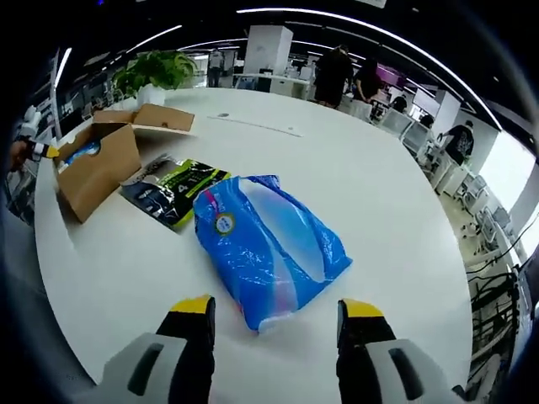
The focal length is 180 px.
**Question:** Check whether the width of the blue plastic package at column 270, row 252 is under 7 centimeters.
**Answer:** Nope

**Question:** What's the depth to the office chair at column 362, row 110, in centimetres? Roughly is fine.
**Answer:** 202 centimeters

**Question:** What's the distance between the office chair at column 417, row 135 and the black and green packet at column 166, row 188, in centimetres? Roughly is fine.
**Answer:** 305 centimeters

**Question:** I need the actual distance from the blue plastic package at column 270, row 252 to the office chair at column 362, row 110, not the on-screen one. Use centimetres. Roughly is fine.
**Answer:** 277 centimeters

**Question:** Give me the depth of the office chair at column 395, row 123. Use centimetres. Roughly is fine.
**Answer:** 168 centimeters

